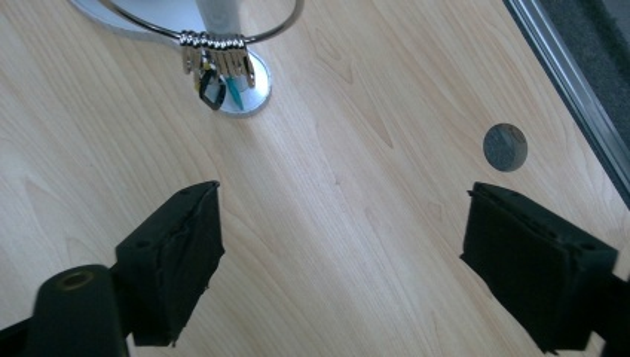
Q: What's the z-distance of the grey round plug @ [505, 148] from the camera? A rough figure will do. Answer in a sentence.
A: The camera sees the grey round plug @ [505, 148] at a depth of 326 millimeters.
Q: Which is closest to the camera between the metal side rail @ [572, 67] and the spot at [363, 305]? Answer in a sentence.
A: Comparing the metal side rail @ [572, 67] and the spot at [363, 305], the smaller distance from the camera belongs to the spot at [363, 305].
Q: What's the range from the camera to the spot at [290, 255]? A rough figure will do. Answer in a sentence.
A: The picture puts the spot at [290, 255] at a depth of 285 millimeters.
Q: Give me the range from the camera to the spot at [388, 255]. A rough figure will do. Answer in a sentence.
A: In this image, the depth of the spot at [388, 255] is roughly 298 millimeters.
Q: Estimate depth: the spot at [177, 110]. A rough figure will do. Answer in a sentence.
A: The z-distance from the camera to the spot at [177, 110] is 278 millimeters.
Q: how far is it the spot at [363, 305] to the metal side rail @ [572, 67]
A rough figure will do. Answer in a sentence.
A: The 3D distance between the spot at [363, 305] and the metal side rail @ [572, 67] comes to 1149 millimeters.
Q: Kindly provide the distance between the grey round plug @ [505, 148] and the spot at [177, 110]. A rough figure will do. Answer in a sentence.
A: The distance separating the grey round plug @ [505, 148] and the spot at [177, 110] is roughly 317 millimeters.
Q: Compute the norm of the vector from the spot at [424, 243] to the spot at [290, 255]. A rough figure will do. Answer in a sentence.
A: Going straight from the spot at [424, 243] to the spot at [290, 255] covers 126 millimeters.
